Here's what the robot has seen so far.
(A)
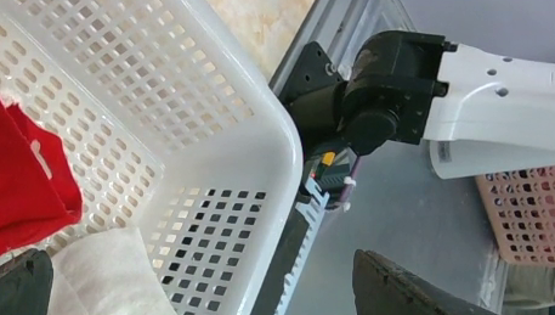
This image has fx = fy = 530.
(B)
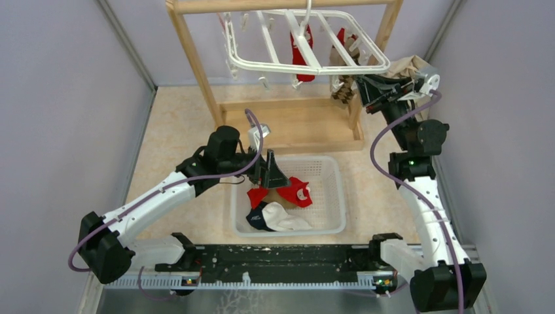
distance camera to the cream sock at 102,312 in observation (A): 28.7 cm
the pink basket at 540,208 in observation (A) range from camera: 81.7 cm
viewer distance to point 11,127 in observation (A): 23.6 cm
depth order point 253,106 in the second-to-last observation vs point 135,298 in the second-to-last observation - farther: point 253,106 in the second-to-last observation
